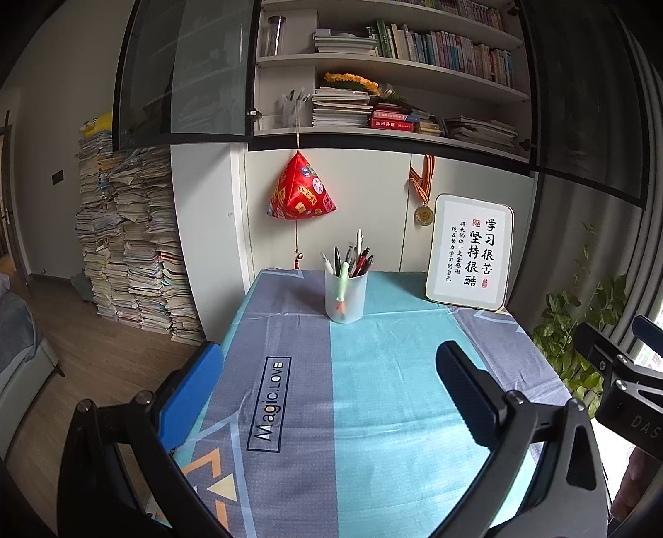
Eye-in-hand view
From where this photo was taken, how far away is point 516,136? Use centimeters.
72.5 centimeters
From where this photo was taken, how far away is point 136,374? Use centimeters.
83.5 centimeters
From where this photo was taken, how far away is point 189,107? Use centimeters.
48.5 centimeters
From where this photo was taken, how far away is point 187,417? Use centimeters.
7.0 centimeters
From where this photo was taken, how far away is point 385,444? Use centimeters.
24.2 centimeters
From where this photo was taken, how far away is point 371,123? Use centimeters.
68.5 centimeters
